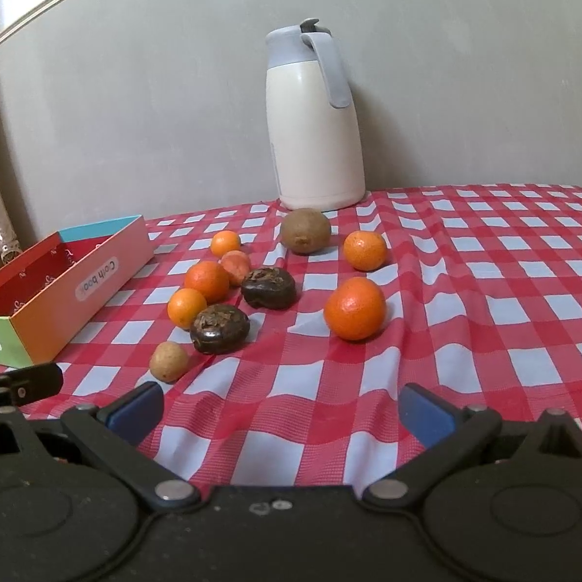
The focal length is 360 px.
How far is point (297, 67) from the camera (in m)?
0.383
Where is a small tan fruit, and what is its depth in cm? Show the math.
Location: (168, 364)
Opposite edges: (155, 349), (181, 375)
Apparent span = sqrt((181 - 155)^2 + (375 - 349)^2) = 37 px
True span ≈ 2.3 cm
Distance = focal length * true span / apparent span = 360 * 2.3 / 37 = 22.4 cm
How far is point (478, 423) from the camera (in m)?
0.076
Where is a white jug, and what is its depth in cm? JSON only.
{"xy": [311, 117], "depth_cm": 41.1}
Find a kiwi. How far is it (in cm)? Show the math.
Location: (306, 229)
Opposite edges: (280, 231), (331, 231)
Apparent span = 331 - 280 = 51 px
True span ≈ 5.0 cm
Distance = focal length * true span / apparent span = 360 * 5.0 / 51 = 35.3 cm
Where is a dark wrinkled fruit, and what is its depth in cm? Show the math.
Location: (219, 329)
Opposite edges: (190, 329), (249, 329)
Apparent span = 249 - 190 = 59 px
True span ≈ 4.1 cm
Distance = focal length * true span / apparent span = 360 * 4.1 / 59 = 25.0 cm
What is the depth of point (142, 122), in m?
0.566
